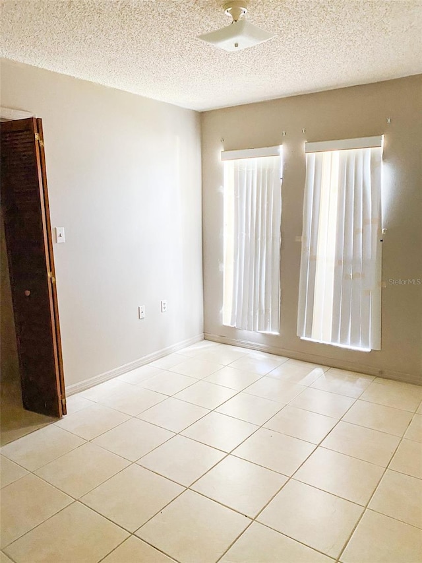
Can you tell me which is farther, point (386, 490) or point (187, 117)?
point (187, 117)

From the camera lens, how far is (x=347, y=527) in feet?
6.08

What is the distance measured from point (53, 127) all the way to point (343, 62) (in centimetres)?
195

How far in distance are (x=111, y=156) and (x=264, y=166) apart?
1343mm

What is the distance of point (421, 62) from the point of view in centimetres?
278

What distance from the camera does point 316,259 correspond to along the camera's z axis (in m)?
3.62

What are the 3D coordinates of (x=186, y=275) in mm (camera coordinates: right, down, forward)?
(-243, -58, 4223)

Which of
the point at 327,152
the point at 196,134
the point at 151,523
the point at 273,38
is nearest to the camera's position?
the point at 151,523

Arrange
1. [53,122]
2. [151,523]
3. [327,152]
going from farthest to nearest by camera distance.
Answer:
[327,152] > [53,122] > [151,523]

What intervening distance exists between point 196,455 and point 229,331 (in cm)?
199

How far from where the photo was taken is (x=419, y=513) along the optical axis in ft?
6.32

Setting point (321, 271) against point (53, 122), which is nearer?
point (53, 122)

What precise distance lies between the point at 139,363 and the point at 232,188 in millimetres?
1825

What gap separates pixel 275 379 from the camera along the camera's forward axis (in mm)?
3447

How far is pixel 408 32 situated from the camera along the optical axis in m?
2.28

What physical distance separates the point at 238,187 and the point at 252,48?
1602 mm

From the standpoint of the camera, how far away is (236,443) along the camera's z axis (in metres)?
2.53

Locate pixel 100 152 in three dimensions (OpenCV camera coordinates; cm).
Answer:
(-83, -97, 323)

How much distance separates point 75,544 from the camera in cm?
178

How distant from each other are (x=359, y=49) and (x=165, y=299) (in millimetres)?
2474

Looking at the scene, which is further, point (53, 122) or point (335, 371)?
point (335, 371)

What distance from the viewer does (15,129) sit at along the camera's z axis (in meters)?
2.63

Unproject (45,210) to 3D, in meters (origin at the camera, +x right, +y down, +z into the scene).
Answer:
(-1.03, -0.44, 2.69)
